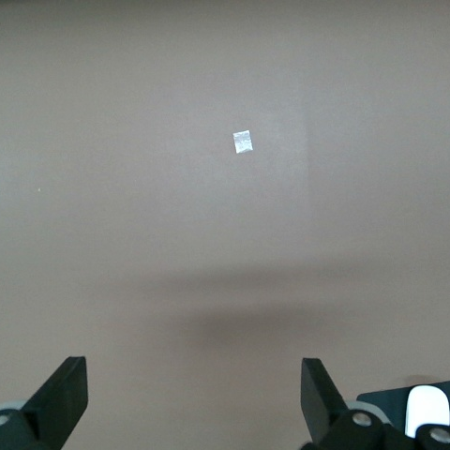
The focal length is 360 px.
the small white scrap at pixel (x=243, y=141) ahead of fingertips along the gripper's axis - 38 centimeters
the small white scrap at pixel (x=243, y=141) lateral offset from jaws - Right by 5 centimeters
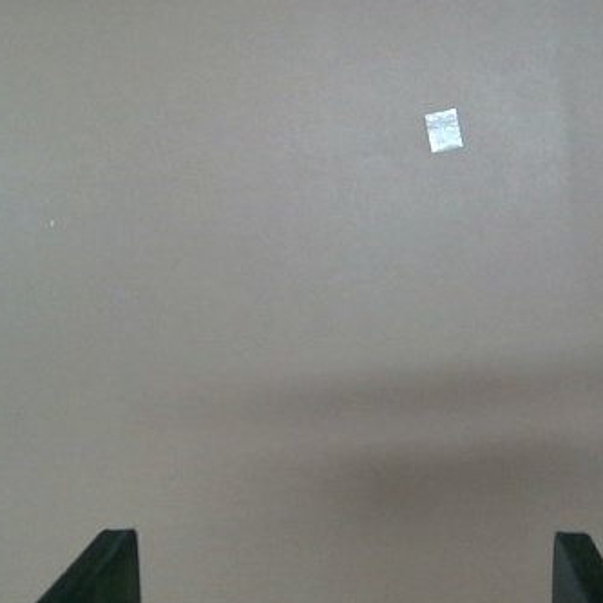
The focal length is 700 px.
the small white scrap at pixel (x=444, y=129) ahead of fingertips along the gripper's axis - 38 centimeters
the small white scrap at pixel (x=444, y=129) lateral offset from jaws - Right by 5 centimeters
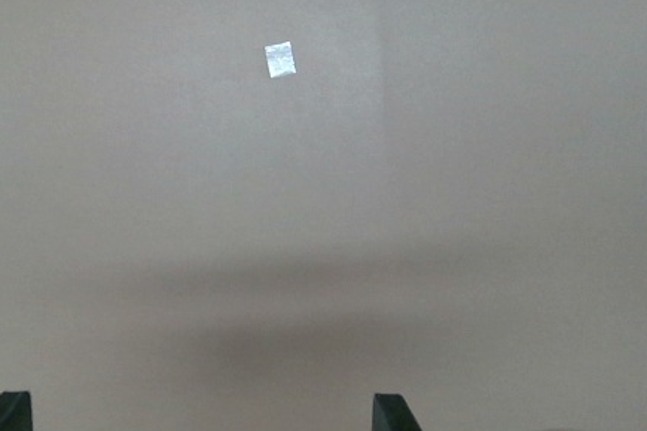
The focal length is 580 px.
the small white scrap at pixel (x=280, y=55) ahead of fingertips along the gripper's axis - 39 centimeters
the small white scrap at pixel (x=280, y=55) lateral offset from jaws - Right by 5 centimeters
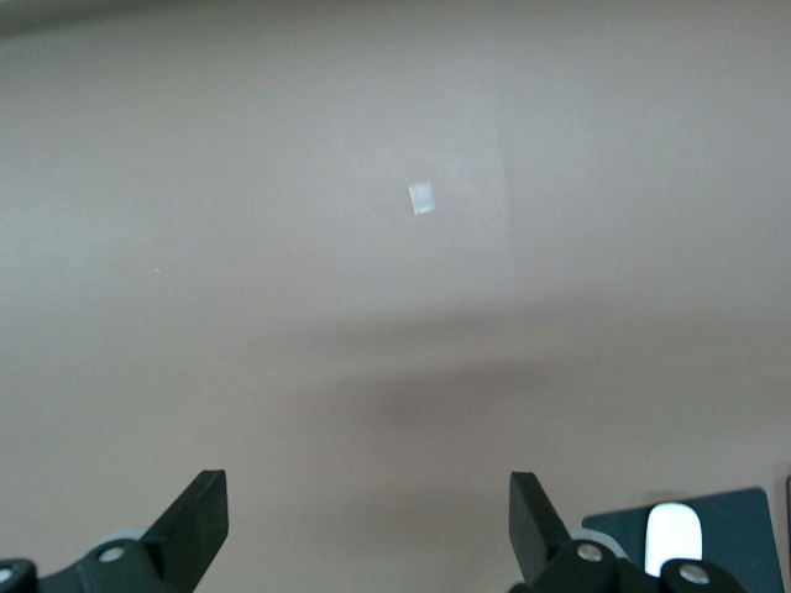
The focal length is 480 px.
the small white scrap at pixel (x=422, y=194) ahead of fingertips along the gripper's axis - 38 centimeters
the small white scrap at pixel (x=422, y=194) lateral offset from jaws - Right by 3 centimeters
